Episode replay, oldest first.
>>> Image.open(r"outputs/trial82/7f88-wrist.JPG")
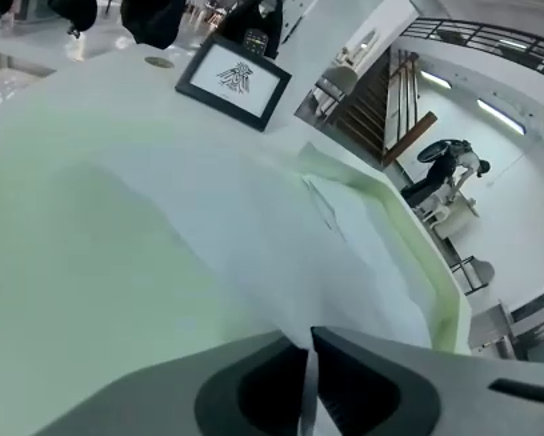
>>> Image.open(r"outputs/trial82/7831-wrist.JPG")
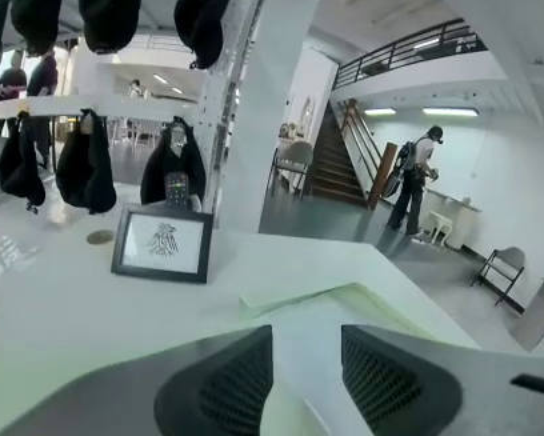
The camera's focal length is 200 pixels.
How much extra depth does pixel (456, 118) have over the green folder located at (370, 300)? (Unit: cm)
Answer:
Relative to the camera, pixel (456, 118) is deeper than the green folder located at (370, 300) by 229.1 centimetres.
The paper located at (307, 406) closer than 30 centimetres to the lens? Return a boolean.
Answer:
true
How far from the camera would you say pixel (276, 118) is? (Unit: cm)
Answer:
The estimated depth of pixel (276, 118) from the camera is 91.5 centimetres.
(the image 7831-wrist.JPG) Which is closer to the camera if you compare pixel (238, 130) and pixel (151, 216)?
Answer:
Between pixel (151, 216) and pixel (238, 130), the nearer to the camera turns out to be pixel (151, 216).
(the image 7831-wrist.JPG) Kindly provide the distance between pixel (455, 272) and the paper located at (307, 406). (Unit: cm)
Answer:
The vector from pixel (455, 272) to the paper located at (307, 406) has a length of 290.4 centimetres.
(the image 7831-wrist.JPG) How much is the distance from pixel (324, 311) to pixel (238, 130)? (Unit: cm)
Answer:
The direct distance between pixel (324, 311) and pixel (238, 130) works out to 83.3 centimetres.
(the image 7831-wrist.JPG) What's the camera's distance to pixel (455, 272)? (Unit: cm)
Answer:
The range from the camera to pixel (455, 272) is 187.2 centimetres.
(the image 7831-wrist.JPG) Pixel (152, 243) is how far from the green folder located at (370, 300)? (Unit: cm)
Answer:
distance from the green folder located at (370, 300) to pixel (152, 243) is roughly 36.4 centimetres
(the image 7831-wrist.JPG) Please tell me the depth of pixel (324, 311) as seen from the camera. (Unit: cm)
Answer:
The depth of pixel (324, 311) is 29.1 centimetres.
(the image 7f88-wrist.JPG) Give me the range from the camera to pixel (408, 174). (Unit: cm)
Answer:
The range from the camera to pixel (408, 174) is 365.8 centimetres.
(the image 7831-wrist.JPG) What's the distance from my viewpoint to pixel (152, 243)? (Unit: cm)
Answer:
Pixel (152, 243) lies at roughly 30.2 centimetres from the camera.
